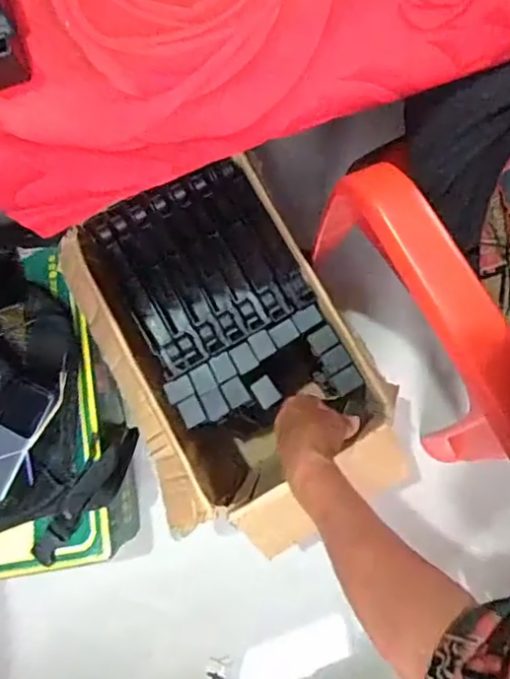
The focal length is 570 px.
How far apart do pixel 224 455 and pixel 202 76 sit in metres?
0.588

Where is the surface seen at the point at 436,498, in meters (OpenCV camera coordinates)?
(0.255, 0.218, 0.829)

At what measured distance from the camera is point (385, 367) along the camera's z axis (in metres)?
0.825

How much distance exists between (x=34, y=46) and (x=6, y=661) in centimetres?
84.6

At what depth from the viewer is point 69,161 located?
1.157 ft

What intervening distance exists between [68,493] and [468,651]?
1.700 feet

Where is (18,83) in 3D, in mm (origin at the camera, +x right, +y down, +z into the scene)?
(-131, -142, 304)

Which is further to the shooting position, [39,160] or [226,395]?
[226,395]

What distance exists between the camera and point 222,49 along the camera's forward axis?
0.312m

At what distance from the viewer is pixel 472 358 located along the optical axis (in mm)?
313

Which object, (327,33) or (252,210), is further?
(252,210)

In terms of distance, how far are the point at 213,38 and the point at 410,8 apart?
0.127 meters

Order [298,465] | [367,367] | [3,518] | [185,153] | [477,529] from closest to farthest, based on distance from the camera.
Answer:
[185,153]
[298,465]
[367,367]
[3,518]
[477,529]

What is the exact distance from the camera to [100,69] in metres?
0.307

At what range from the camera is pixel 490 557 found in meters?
0.797

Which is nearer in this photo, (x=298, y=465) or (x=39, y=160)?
(x=39, y=160)

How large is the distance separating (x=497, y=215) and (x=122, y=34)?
252 mm

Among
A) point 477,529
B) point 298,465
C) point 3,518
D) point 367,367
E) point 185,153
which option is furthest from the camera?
point 477,529

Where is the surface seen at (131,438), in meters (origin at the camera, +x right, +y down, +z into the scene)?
(-0.152, 0.119, 0.737)

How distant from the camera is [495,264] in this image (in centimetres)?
35.8

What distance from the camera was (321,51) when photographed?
0.326 meters

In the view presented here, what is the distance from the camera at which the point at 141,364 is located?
0.620 m

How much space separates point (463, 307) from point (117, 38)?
9.75 inches
